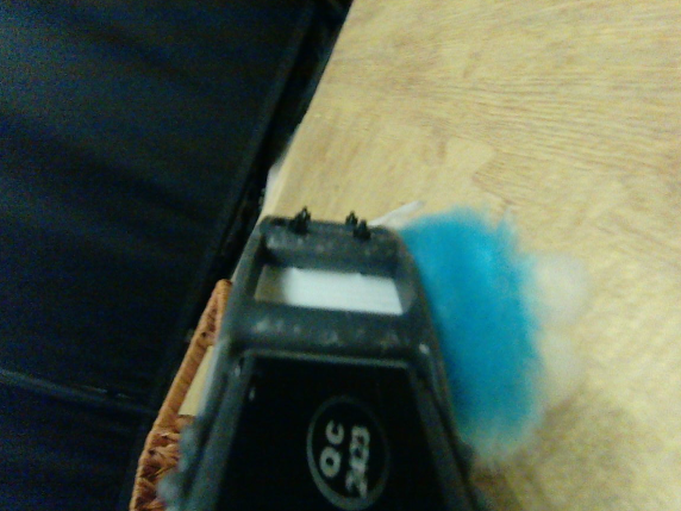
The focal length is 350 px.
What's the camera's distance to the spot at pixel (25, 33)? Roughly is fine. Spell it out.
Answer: Four hundred seventy millimetres.
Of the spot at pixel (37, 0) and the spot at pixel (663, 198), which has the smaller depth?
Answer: The spot at pixel (663, 198).
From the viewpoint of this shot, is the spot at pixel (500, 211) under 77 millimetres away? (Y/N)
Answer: N.
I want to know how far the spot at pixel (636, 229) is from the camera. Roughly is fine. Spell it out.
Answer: One hundred twenty-four millimetres.
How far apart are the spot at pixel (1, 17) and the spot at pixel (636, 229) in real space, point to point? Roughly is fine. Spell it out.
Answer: Seven hundred eighty-six millimetres.
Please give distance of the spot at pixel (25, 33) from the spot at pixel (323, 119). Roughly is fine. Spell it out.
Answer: Four hundred eighty-six millimetres.
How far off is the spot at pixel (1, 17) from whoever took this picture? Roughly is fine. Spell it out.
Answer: Four hundred fifty-one millimetres.
